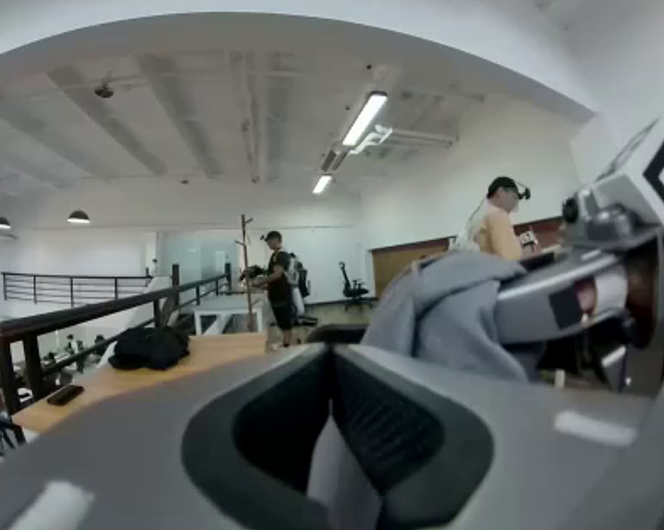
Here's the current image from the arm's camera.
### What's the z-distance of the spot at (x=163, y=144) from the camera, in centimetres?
About 439.0 cm.

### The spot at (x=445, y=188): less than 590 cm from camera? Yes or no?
Yes

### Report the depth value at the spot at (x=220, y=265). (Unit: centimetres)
Around 662.4 cm.

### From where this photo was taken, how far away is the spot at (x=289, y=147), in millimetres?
Estimated at 4762 mm.

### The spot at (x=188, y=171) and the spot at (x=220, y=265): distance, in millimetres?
Looks like 2717 mm.

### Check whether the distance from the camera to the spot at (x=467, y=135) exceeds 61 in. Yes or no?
Yes

